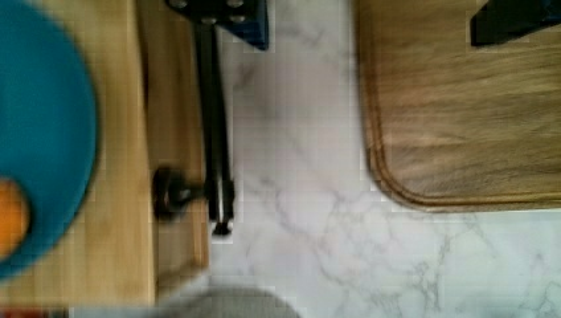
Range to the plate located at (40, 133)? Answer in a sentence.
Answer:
It's about 32.2 centimeters away.
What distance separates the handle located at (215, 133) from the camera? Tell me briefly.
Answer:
34.1 centimeters.
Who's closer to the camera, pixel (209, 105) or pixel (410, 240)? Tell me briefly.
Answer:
pixel (209, 105)
